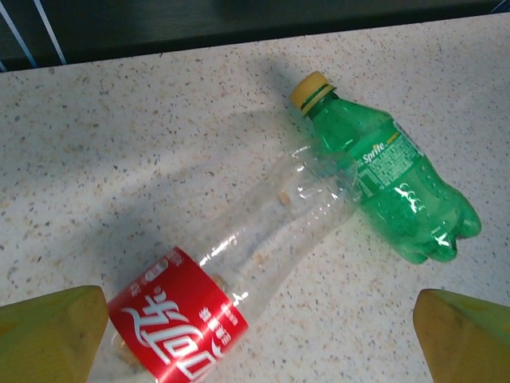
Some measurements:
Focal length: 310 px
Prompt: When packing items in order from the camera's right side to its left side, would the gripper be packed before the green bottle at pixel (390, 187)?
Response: no

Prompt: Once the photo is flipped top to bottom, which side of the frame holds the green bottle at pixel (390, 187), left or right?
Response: right

